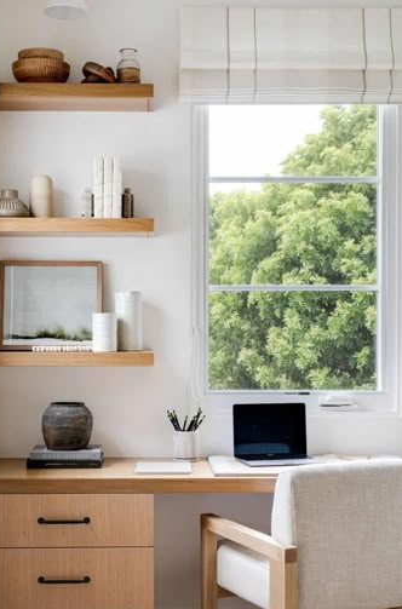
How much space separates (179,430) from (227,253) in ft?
2.45

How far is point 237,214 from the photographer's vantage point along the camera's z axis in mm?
3478

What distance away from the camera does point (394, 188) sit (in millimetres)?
3474

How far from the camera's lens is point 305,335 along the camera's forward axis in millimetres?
3485

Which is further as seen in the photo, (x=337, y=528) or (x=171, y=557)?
(x=171, y=557)

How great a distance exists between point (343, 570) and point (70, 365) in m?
1.24

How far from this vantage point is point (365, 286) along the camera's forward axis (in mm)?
3487

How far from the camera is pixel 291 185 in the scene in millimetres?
3499

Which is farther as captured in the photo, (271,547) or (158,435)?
(158,435)

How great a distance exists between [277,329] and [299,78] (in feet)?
3.31

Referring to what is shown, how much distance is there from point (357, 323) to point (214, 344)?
595mm

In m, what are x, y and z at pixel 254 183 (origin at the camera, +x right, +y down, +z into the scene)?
(0.22, -0.50, 3.49)

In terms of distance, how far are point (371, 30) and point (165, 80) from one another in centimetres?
84

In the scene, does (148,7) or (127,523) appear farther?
(148,7)

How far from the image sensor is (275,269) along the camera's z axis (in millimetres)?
3482

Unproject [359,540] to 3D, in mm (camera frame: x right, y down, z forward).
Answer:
(485, 725, 2596)

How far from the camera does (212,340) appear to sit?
11.4ft

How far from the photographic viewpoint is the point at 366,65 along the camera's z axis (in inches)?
132

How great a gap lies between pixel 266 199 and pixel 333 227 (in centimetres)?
30

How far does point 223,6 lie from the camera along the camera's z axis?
3.41 metres

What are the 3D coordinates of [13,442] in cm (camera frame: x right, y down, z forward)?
(-75, 55, 335)
